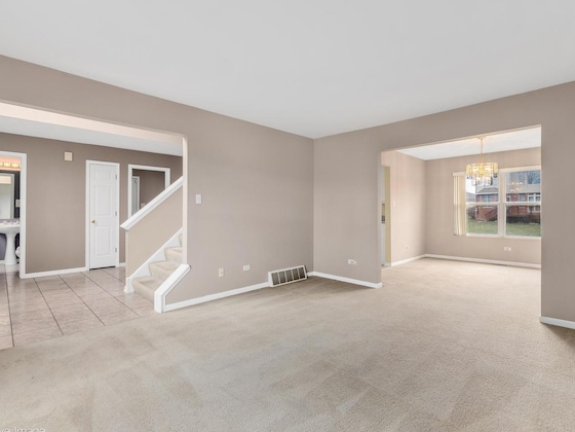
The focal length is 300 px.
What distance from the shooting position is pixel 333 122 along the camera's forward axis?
4.79m

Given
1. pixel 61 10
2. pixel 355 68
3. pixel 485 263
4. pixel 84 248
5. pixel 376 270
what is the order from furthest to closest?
pixel 485 263, pixel 84 248, pixel 376 270, pixel 355 68, pixel 61 10

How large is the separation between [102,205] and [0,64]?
12.9ft

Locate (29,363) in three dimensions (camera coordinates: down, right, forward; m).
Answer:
(1.22, -2.14, 2.46)

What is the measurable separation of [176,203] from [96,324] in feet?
8.14

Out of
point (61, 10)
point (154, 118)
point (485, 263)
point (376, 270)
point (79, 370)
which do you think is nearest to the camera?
point (61, 10)

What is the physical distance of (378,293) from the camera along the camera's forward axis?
4672mm

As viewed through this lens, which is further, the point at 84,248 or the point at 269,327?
the point at 84,248

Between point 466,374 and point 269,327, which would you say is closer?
point 466,374

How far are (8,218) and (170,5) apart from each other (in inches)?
298

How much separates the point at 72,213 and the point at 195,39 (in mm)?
4999

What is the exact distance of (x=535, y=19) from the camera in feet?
7.10

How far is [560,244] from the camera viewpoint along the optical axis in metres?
3.40

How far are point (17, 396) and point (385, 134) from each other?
509cm

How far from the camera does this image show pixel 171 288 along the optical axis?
381 centimetres

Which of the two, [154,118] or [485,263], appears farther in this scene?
[485,263]

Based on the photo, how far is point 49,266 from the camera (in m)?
5.50

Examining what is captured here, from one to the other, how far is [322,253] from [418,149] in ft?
11.1

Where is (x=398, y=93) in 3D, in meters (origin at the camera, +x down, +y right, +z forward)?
(-1.46, 1.32, 3.55)

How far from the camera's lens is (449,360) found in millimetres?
2645

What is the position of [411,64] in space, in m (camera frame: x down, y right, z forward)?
(-1.45, 1.18, 2.85)

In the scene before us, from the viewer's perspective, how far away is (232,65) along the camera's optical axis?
9.30ft

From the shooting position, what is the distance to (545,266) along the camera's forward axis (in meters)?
3.51
